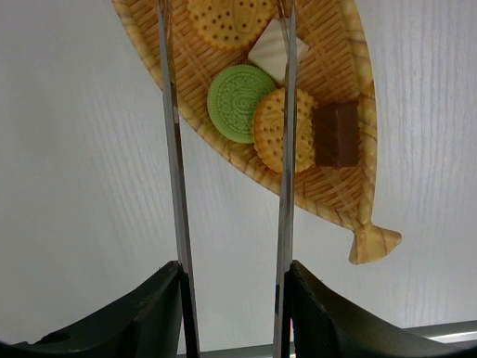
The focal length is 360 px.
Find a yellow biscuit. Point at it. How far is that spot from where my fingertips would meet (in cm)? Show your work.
Where the fingertips would meet: pixel (233, 269), depth ≈ 14.9 cm
Yellow biscuit: pixel (229, 25), depth ≈ 19.8 cm
Forward = object depth - fingertip depth = 19.8 - 14.9 = 4.9 cm
Right of the fingertips ≈ -0.2 cm
Down from the fingertips ≈ -12.8 cm
Straight-line distance = √(forward² + right² + down²) = √(4.9² + (-0.2)² + (-12.8)²) = 13.7 cm
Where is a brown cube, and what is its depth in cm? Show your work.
Pixel: (334, 121)
Opposite edges: (334, 104), (337, 167)
Apparent size = √((337 - 334)² + (167 - 104)²) = 63 px
Real size ≈ 3.5 cm
Depth = focal length × real size / apparent size = 360 × 3.5 / 63 = 20.0 cm
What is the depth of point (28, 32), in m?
0.222
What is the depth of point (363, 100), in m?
0.194
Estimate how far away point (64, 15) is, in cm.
21.6
